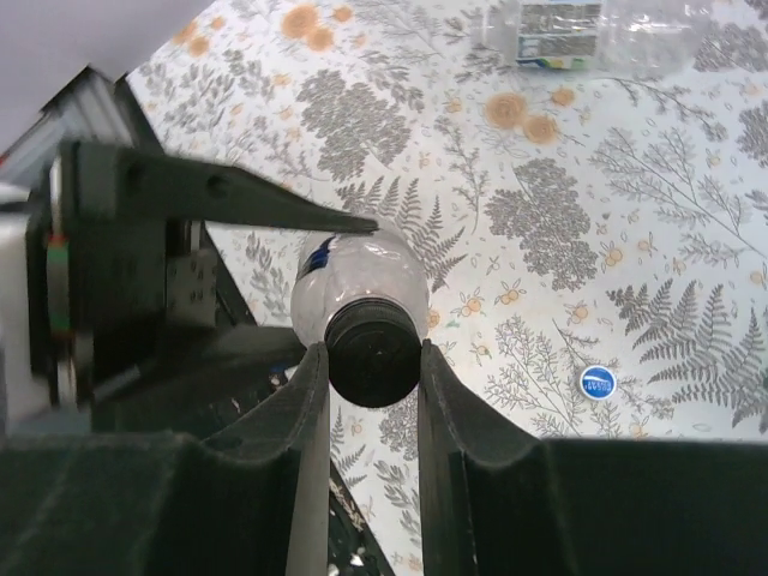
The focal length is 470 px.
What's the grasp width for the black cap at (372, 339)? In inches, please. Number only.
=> 1.1
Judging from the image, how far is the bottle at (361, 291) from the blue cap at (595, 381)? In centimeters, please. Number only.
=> 30.5
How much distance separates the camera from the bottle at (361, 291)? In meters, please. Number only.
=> 0.158
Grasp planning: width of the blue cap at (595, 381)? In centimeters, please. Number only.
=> 2.8
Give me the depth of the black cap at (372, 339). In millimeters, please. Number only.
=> 141
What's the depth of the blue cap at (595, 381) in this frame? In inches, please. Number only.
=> 15.4
